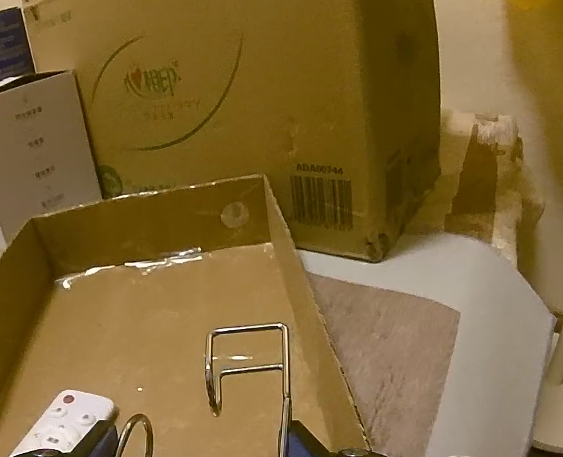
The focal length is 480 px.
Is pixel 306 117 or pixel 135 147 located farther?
pixel 135 147

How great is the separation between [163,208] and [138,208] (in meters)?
0.02

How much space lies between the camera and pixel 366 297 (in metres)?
0.35

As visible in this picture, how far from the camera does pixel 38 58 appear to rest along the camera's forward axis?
0.50m

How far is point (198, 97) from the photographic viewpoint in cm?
41.2

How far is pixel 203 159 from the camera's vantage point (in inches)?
17.34

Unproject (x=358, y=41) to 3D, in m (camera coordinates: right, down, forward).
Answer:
(0.058, -0.133, 0.327)

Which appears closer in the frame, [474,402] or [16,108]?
[474,402]

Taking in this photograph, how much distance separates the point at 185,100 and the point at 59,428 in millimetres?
295

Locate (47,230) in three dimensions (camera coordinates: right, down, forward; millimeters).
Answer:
(-204, -3, 395)

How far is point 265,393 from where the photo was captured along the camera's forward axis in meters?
0.27

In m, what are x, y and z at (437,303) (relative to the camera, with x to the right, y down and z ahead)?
(0.115, 0.050, 0.340)

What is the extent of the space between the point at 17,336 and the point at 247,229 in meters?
0.21

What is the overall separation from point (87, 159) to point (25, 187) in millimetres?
83

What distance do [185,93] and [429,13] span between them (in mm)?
281

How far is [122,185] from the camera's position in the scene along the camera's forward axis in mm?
514

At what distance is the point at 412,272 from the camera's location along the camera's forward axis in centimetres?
38.1

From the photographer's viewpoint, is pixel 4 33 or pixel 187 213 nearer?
pixel 187 213

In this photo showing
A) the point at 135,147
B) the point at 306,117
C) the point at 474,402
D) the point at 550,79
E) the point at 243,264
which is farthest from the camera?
the point at 550,79

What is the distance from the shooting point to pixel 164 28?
39.5 cm

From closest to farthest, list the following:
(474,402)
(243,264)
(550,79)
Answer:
(474,402), (243,264), (550,79)

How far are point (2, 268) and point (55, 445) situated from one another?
15.8cm

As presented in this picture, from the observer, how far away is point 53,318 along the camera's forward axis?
1.159 ft
